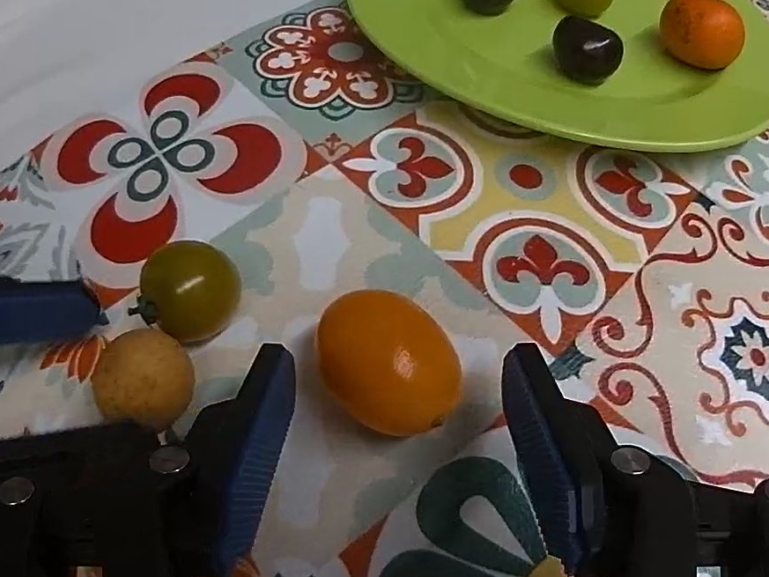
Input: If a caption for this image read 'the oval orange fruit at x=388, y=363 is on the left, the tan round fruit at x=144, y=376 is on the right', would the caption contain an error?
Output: Yes
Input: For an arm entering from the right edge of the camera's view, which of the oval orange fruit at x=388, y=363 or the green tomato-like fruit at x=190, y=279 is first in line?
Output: The oval orange fruit
